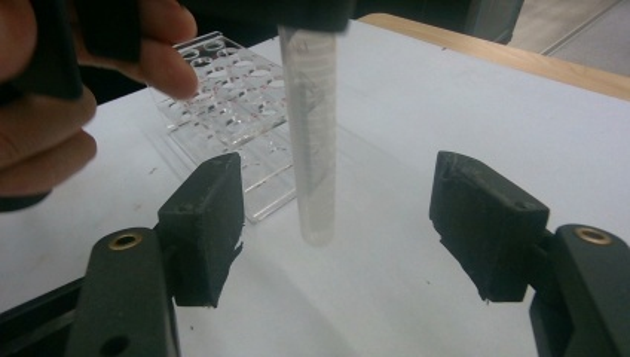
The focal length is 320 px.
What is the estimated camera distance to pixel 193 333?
17.7cm

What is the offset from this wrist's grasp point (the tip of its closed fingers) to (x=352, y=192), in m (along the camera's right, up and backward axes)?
(0.020, -0.004, -0.132)

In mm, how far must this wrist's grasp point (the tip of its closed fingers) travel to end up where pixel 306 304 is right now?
99

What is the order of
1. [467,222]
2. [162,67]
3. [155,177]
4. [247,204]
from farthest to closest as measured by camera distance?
[155,177]
[247,204]
[162,67]
[467,222]

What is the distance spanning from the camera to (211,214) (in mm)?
75

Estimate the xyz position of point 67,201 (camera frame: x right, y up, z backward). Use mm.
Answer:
(-197, -18, -256)

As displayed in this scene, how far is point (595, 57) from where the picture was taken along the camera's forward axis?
1.787 m

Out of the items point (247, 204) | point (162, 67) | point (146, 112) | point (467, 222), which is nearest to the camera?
point (467, 222)

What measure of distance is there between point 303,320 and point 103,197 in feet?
0.629

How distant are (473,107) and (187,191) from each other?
307 millimetres

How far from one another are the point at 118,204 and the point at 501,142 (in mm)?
317

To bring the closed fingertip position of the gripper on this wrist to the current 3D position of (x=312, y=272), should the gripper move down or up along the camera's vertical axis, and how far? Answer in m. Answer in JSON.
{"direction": "down", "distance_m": 0.052}

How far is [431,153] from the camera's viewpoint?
0.884ft

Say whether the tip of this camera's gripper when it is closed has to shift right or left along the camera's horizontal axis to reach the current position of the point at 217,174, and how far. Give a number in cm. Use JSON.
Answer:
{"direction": "left", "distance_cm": 3.4}

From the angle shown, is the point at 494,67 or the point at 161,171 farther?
the point at 494,67

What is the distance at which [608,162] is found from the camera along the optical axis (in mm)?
248

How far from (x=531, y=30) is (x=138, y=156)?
2.572 metres

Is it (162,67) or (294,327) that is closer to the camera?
(162,67)

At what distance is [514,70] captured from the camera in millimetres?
357

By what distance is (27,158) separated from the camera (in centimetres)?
11.2

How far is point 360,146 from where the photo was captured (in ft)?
0.926

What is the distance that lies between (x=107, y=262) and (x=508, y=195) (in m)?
0.086

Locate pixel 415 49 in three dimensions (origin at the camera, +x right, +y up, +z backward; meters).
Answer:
(0.129, 0.164, -0.411)

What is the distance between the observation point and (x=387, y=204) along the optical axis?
234mm

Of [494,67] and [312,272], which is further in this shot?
[494,67]

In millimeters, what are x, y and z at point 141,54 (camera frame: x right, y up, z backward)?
(-66, 48, -123)

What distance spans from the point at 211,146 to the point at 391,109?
0.176 m
